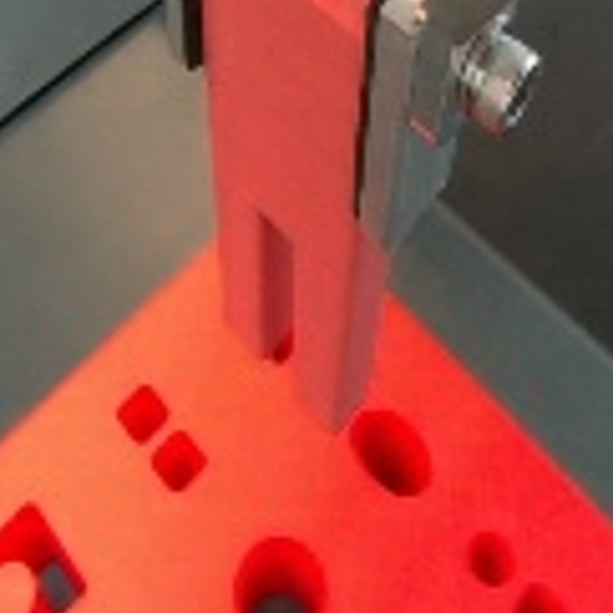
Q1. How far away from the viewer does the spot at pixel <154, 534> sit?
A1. 32.7 cm

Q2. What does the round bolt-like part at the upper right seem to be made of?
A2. Shiny metal

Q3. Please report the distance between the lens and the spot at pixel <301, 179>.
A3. 14.4 cm

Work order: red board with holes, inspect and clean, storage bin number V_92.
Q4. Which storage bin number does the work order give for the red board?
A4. Bin number V_92

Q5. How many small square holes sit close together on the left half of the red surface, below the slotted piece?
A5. There are two small square holes close together.

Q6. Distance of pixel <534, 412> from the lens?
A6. 42.0 cm

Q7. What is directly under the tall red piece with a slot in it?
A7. The red board with holes is under the tall slotted piece.

